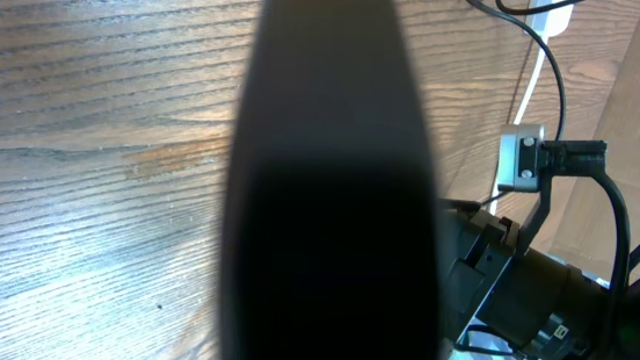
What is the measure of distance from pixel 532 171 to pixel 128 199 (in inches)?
8.97

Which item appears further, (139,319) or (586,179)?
(586,179)

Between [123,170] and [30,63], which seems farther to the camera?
[123,170]

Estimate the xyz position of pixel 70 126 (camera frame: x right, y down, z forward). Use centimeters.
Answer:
(-11.9, -2.6, 17.5)

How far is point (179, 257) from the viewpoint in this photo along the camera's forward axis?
0.240 metres

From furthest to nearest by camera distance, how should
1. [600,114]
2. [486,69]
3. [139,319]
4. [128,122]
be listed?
[600,114], [486,69], [139,319], [128,122]

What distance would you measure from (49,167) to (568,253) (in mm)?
978

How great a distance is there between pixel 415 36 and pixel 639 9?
60.7cm

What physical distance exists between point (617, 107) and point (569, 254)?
326 millimetres

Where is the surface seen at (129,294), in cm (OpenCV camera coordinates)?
(-11.8, 7.0, 22.6)

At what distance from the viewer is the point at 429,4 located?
1.011 feet

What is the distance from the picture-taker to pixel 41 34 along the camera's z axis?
15.6 centimetres

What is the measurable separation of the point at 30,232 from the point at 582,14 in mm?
643

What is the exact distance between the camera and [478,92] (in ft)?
1.337

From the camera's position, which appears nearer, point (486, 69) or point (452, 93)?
point (452, 93)

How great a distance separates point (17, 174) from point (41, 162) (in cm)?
1.1

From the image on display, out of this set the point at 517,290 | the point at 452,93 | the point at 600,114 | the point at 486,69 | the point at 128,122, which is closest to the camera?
the point at 128,122

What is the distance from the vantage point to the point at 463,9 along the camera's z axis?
339 millimetres

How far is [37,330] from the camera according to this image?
0.198 meters

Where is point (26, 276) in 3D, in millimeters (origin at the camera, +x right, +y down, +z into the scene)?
(-150, 49, 185)

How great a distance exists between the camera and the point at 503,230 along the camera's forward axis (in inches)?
8.98

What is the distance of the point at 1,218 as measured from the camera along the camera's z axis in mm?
170

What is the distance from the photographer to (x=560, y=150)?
8.22 inches
